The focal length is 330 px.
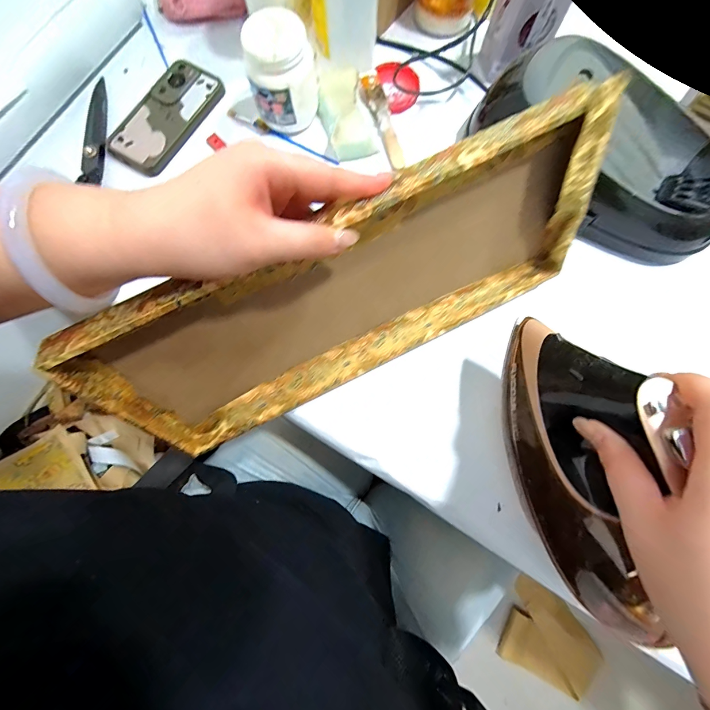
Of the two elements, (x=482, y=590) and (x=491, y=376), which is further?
(x=482, y=590)

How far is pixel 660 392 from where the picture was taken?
0.620ft

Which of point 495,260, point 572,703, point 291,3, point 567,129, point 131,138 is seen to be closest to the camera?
point 567,129

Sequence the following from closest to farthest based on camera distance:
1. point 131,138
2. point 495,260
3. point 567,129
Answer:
1. point 567,129
2. point 495,260
3. point 131,138

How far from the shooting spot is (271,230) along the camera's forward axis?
0.196m

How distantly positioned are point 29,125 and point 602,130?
0.633 meters

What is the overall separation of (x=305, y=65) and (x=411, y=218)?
0.839 ft

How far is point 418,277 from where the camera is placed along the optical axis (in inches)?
12.36

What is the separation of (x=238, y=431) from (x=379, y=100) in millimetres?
439

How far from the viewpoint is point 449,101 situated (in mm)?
439

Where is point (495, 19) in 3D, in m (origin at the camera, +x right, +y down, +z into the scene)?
(0.172, -0.410, 0.404)

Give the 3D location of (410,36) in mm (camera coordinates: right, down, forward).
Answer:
(80, -464, 481)

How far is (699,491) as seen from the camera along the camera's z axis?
0.157 metres

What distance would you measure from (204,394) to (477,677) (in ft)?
3.709

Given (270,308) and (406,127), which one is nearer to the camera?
(270,308)

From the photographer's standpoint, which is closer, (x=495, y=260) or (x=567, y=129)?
(x=567, y=129)

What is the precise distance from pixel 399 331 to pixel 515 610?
1.055m

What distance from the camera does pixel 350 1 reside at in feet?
1.253

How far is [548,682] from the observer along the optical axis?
896 mm

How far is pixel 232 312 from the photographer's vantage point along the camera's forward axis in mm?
266

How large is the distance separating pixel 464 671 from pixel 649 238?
44.43 inches

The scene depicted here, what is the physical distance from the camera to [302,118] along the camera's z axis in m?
0.414

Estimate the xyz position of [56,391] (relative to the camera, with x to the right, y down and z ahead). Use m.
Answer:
(-0.626, 0.076, 0.690)
